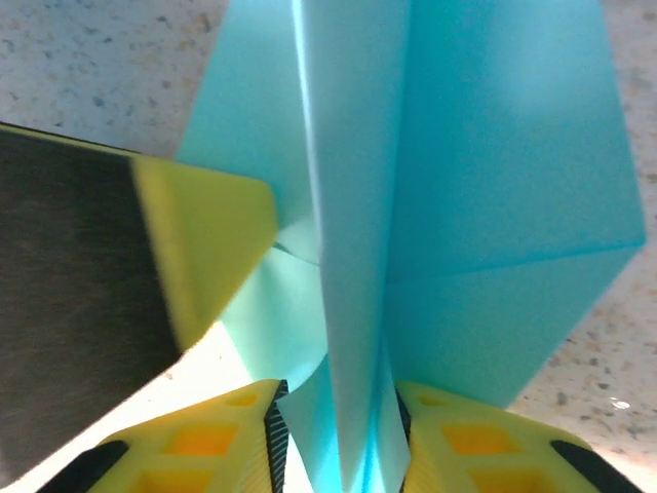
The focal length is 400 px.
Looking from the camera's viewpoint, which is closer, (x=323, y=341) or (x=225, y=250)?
(x=225, y=250)

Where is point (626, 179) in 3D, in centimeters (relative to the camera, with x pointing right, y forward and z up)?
(5.7, 7.6, 1.4)

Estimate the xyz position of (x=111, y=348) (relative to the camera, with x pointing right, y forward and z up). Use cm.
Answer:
(-3.6, 6.6, -1.6)

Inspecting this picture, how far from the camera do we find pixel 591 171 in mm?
78

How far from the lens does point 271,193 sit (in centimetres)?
9.9

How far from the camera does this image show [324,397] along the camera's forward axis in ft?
0.313

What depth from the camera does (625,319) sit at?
82mm

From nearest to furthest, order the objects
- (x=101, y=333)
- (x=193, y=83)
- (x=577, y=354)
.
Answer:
(x=101, y=333), (x=577, y=354), (x=193, y=83)

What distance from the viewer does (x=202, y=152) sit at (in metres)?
0.110

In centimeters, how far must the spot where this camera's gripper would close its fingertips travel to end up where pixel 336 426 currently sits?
0.7

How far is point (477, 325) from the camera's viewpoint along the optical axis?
9.2 cm

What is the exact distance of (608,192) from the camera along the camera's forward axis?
0.078 metres

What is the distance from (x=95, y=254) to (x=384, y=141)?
0.192ft

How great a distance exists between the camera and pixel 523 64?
0.077 meters

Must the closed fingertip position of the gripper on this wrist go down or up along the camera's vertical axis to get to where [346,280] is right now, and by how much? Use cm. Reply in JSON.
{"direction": "up", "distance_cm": 2.8}

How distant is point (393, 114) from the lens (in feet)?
0.280

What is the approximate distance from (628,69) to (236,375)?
0.122 m

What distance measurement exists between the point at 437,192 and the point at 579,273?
0.034m

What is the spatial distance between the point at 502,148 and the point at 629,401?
0.199ft

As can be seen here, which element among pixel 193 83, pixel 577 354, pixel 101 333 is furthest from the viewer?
pixel 193 83

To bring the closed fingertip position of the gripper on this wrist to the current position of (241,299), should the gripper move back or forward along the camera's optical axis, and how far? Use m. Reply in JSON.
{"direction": "forward", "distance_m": 0.022}

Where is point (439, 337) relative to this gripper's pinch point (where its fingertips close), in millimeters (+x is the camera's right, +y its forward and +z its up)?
(25, 3, 14)

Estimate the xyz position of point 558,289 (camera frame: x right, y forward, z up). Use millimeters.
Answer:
(49, 85, -8)

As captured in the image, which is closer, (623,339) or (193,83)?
(623,339)

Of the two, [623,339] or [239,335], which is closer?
[623,339]
